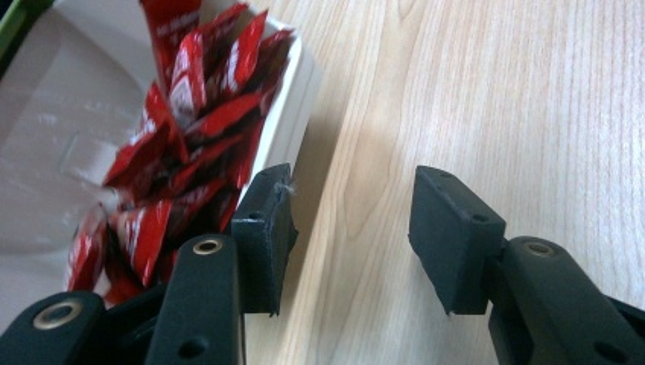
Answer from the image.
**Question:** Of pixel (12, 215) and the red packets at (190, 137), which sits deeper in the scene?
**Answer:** Pixel (12, 215)

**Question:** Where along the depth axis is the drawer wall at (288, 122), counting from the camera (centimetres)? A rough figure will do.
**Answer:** Approx. 13 cm

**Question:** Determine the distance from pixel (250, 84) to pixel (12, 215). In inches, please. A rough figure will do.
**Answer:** Approx. 6 in

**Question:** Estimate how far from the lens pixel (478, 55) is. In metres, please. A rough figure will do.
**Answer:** Approx. 0.15 m

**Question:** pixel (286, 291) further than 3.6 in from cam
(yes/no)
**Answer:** Yes

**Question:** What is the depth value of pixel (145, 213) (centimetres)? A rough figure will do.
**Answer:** Approx. 12 cm

